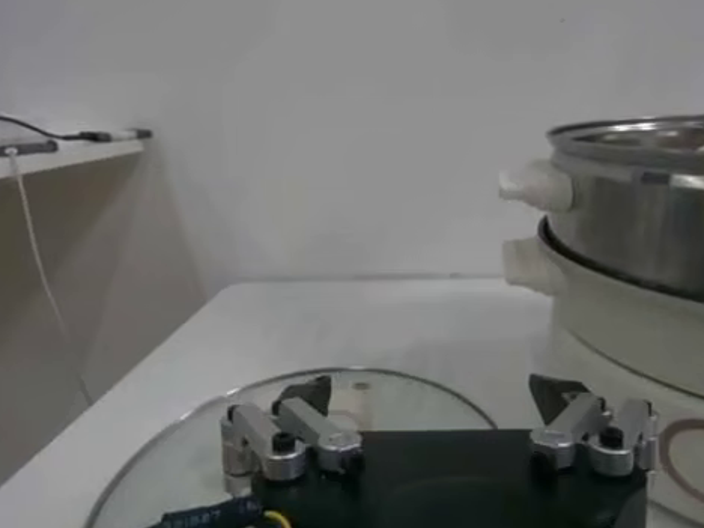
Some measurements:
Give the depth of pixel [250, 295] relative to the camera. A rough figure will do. It's roughly 69cm from the lens.
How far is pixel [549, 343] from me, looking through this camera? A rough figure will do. Close to 37cm.
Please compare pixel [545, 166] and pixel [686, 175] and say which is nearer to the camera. Pixel [686, 175] is nearer the lens.
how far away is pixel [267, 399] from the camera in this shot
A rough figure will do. Close to 45cm.
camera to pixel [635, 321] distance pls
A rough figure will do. Approximately 26cm.
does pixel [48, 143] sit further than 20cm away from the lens Yes.
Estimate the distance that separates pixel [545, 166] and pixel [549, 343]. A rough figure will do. I'd say 14cm.
